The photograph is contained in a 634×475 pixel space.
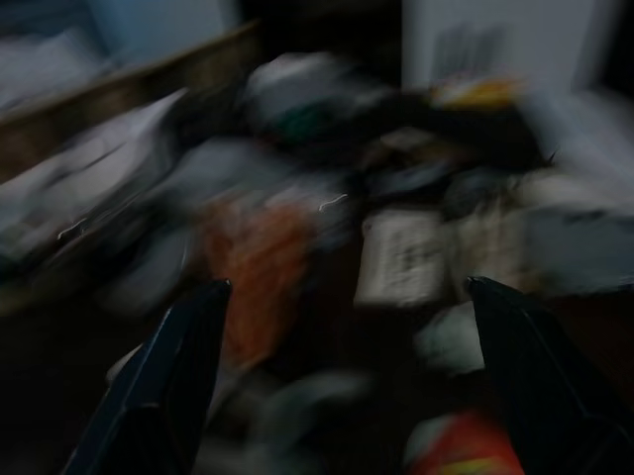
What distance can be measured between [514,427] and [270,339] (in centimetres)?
14.7

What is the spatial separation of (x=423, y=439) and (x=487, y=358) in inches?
4.47

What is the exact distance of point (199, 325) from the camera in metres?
0.085

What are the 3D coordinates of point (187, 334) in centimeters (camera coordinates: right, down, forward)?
(-2.5, 2.0, 7.8)

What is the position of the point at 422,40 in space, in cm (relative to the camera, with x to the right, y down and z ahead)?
(21.2, -38.6, 80.0)

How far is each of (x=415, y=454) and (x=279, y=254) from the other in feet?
0.377

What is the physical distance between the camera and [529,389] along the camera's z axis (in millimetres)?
78

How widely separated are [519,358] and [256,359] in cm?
15.6

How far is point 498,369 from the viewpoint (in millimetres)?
91

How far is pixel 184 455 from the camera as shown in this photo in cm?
7.3

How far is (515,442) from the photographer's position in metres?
0.083

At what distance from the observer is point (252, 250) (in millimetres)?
201

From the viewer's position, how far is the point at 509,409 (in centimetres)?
8.5

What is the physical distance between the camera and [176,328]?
0.080 m

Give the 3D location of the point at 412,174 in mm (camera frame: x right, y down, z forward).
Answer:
(89, -54, 373)

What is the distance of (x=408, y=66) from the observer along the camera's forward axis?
0.826 meters

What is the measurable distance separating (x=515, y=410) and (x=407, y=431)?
0.128m
